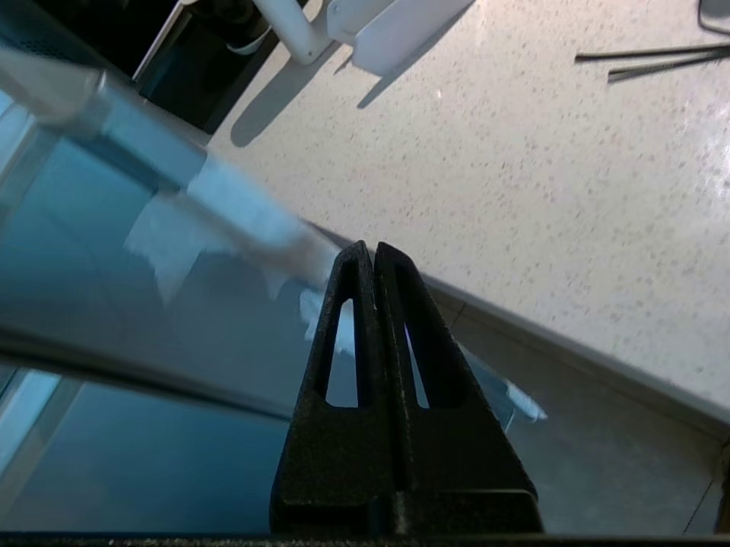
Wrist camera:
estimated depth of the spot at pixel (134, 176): 10.7 centimetres
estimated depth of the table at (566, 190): 38.2 centimetres
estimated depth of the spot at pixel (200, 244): 12.8 centimetres
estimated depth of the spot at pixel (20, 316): 10.1 centimetres
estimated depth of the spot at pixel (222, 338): 14.6 centimetres
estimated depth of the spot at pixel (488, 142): 44.0 centimetres
